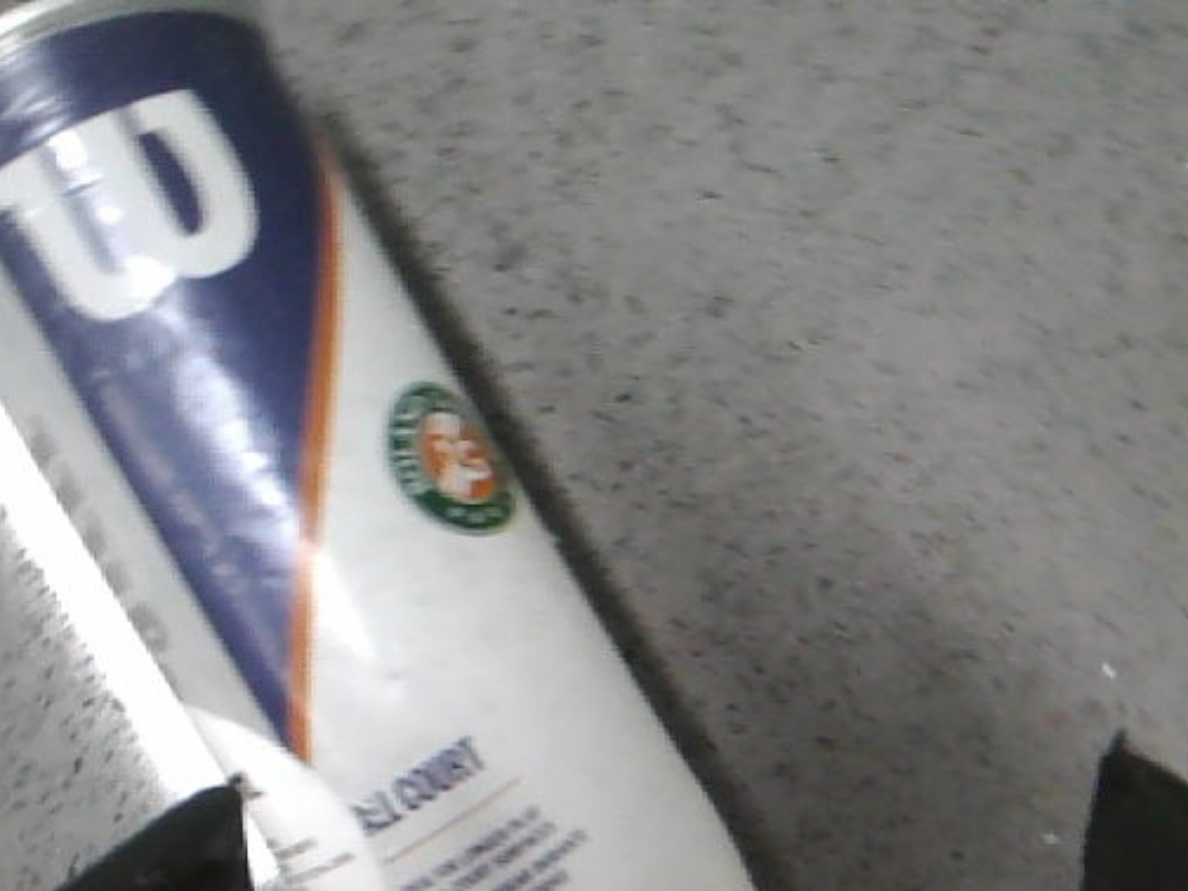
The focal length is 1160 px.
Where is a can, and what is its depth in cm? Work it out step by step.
Location: (147, 248)
Edge pixels: (158, 659), (502, 459)
Size in the image = sqrt((502 - 158)^2 + (659 - 459)^2) = 398 px
Actual size: about 6.4 cm
Depth = focal length * actual size / size in the image = 1160 * 6.4 / 398 = 18.7 cm
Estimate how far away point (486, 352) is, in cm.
26.3
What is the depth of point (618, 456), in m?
0.268
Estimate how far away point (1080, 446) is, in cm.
29.0
